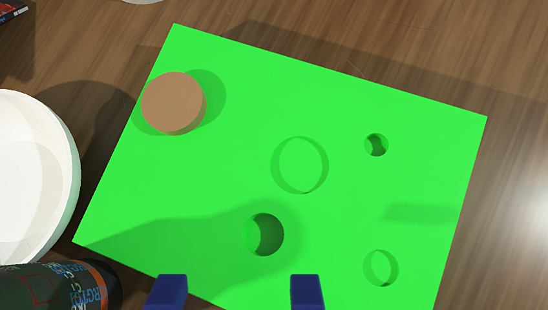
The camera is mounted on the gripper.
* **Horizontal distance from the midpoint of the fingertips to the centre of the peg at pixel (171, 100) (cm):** 9.0
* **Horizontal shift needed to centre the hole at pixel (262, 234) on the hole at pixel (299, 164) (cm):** 3.6
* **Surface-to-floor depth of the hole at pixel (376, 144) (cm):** 0.7
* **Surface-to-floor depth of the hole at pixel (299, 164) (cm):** 0.3
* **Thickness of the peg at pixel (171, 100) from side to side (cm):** 3.1
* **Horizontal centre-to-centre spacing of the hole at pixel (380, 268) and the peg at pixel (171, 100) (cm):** 12.4
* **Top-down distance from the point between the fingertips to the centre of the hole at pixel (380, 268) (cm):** 5.2
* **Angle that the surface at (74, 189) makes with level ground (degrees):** 81
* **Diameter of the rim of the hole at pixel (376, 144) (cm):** 1.1
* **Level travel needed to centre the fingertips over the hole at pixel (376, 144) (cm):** 7.7
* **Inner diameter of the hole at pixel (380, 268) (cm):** 1.6
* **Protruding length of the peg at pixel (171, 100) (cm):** 0.8
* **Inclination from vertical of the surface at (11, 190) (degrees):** 90
